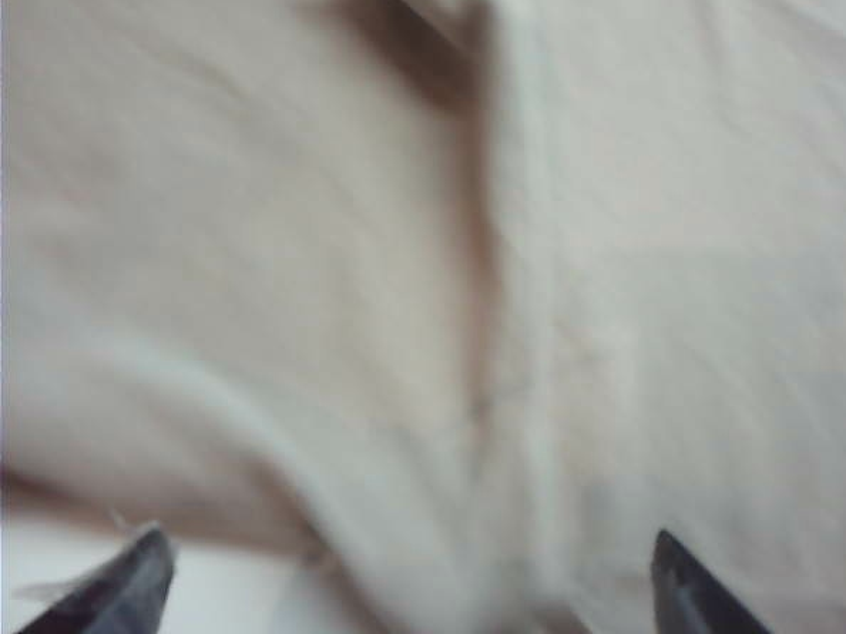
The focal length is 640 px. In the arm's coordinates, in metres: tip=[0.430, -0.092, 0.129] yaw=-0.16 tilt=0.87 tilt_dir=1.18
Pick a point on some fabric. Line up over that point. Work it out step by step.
Fabric: pixel (476, 269)
Spot straight below the gripper: (341, 534)
Gap right in the image ≈ 0.035 m
Gap up in the image ≈ 0.080 m
Image right, in the arm's axes = (cos(yaw), sin(yaw)) = (cos(-0.16), sin(-0.16)) = (0.987, -0.159)
Image up, in the arm's axes = (-sin(yaw), cos(yaw)) = (0.159, 0.987)
Move = gap right · image right + gap up · image up = 0.035 · (0.987, -0.159) + 0.080 · (0.159, 0.987) = (0.047, 0.073) m
New position = tip + move = (0.430, -0.092) + (0.047, 0.073) = (0.477, -0.019) m
Length of the move = √(0.047² + 0.073²) = 0.087 m
Already lined up (within 0.02 m)? 0.087 ≥ 0.02, so no
